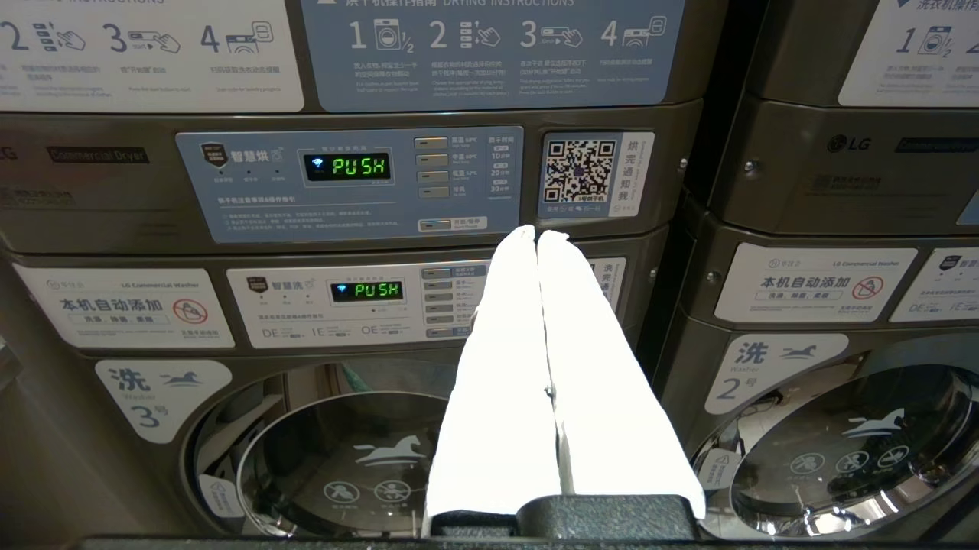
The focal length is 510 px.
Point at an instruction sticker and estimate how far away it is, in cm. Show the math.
Pixel: (113, 308)
Opposite edges: (39, 306), (221, 310)
Span in the image = √((221 − 39)² + (310 − 306)²) = 182 px
Physical span ≈ 19.6 cm
Distance from the camera = focal length × physical span / span in the image = 510 × 19.6 / 182 = 54.9 cm
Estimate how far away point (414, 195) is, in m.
0.446
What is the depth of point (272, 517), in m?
0.751
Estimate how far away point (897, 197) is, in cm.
49.0
